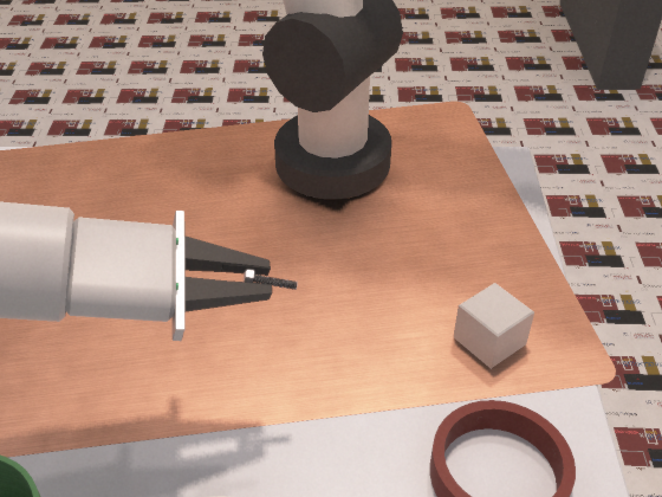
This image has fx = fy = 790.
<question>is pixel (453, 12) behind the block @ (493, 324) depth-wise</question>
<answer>yep</answer>
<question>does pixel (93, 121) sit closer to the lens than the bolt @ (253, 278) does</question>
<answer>nope</answer>
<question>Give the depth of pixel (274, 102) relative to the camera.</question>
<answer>2414 mm</answer>
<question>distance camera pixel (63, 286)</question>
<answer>439 mm</answer>
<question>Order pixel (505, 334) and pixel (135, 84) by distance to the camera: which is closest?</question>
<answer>pixel (505, 334)</answer>
